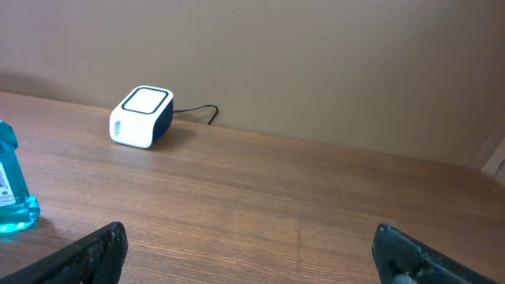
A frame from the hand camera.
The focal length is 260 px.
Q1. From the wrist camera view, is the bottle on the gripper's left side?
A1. yep

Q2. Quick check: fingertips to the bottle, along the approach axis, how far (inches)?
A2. ~6.1 in

